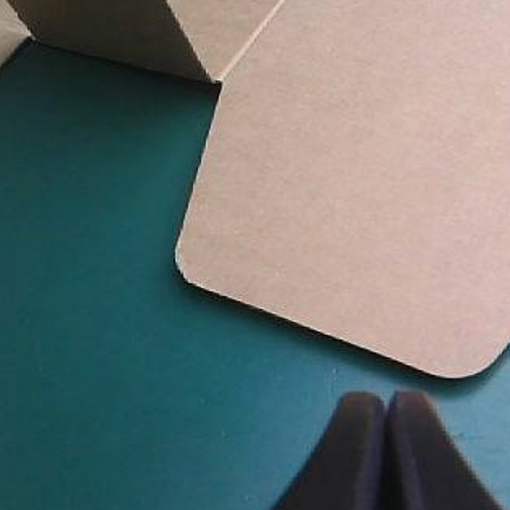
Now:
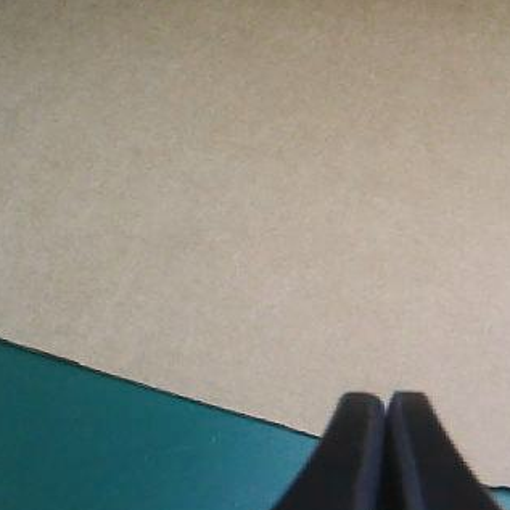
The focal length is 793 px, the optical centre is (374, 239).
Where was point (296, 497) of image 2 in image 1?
on the gripper
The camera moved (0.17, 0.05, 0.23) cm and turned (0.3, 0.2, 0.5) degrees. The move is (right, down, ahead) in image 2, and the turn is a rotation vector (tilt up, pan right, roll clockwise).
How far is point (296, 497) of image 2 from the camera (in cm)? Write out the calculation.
Same point in image 1: it moves with the camera, so can't triangulate
Depth by eye: about 8.7 cm
